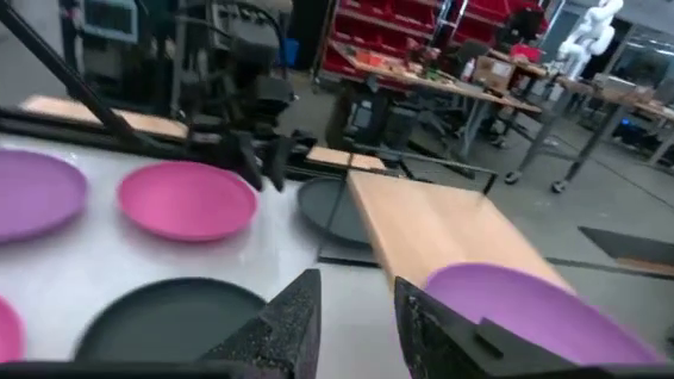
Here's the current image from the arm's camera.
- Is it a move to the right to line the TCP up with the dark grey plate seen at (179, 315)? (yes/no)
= no
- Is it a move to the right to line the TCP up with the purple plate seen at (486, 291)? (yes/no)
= yes
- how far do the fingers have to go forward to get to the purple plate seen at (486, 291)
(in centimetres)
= 18
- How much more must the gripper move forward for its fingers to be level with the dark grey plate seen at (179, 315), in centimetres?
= 24
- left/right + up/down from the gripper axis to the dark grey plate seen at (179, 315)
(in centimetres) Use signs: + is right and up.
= [-15, -18]
